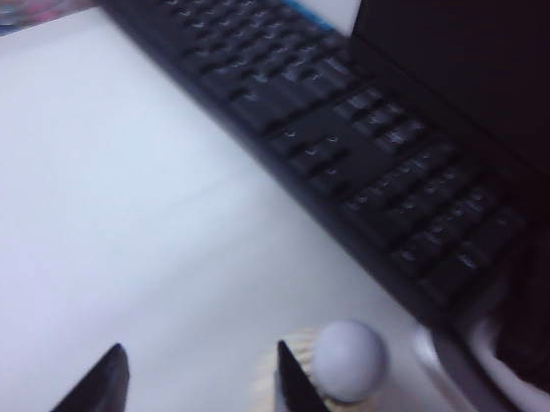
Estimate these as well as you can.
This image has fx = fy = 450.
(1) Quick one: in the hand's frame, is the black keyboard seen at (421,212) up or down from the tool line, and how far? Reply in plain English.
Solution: Move 74 millimetres down.
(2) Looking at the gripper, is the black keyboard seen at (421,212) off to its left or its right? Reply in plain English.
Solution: That's right.
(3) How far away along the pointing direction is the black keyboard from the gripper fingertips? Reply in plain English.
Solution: Still 149 millimetres.
